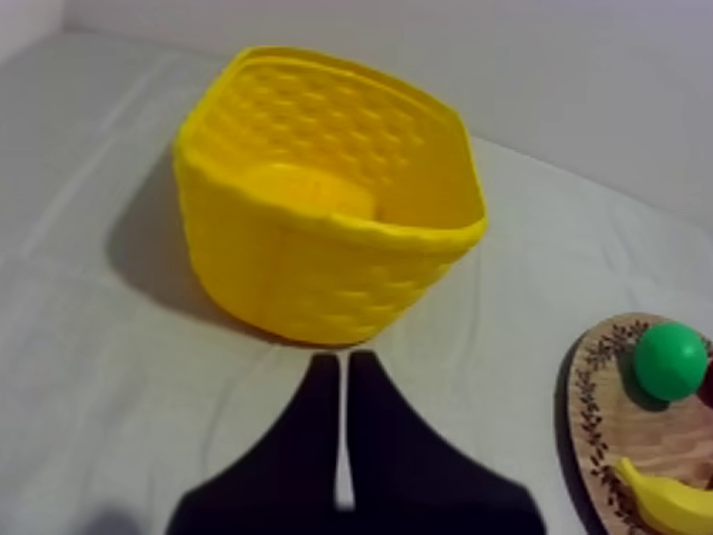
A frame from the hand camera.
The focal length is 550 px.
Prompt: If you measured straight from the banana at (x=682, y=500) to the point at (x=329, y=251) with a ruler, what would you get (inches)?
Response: ~11.5 in

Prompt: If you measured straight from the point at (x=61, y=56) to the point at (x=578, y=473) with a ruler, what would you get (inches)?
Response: ~27.3 in

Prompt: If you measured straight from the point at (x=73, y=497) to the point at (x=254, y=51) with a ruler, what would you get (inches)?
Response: ~13.8 in

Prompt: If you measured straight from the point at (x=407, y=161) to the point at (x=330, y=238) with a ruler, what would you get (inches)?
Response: ~8.7 in

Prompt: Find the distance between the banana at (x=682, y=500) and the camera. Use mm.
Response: ~303 mm

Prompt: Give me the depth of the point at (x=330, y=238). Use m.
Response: ~0.279 m

